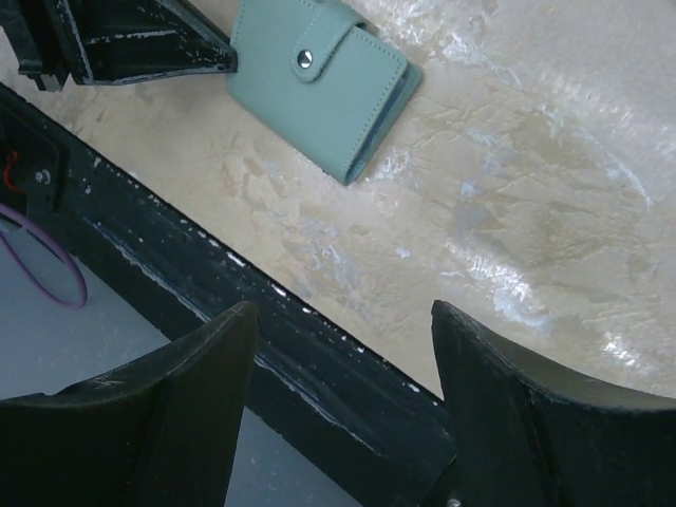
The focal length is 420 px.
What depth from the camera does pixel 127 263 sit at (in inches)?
14.47

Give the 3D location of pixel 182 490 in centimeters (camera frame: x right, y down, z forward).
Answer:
(-3.3, 4.6, 8.2)

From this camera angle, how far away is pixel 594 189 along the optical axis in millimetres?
198

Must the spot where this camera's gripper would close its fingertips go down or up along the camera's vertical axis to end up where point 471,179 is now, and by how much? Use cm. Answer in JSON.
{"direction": "up", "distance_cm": 6.1}

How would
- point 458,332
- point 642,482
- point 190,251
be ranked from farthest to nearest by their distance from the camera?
point 190,251
point 458,332
point 642,482

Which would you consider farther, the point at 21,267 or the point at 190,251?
the point at 21,267

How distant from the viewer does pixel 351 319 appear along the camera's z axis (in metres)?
0.28

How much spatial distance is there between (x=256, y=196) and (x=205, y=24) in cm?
10.9

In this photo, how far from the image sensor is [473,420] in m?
0.10

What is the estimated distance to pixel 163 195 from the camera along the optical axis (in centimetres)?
33.7

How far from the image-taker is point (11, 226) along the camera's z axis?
44.4cm

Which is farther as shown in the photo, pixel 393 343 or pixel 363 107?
pixel 393 343

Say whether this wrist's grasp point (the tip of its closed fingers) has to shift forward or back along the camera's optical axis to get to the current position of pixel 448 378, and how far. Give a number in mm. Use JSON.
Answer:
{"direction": "back", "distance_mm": 24}

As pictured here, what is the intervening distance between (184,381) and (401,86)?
0.19 meters

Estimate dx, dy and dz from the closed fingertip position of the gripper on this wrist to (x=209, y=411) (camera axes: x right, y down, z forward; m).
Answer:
(-0.031, 0.018, -0.052)

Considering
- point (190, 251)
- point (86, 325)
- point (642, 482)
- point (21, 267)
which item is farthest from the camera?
point (21, 267)

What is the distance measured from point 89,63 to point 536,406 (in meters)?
0.26

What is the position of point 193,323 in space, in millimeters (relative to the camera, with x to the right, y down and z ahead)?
(-126, 53, 343)

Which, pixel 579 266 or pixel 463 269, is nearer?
pixel 579 266

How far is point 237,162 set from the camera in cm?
29.3

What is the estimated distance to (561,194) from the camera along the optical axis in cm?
20.5

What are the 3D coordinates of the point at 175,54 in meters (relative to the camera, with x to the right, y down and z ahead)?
(-0.097, -0.117, 0.234)

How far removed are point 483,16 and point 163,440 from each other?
0.730 feet

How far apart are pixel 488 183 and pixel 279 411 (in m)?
0.23

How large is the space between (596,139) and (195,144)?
0.26 meters

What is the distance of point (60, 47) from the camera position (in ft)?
0.68

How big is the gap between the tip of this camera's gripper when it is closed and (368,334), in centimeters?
13.3
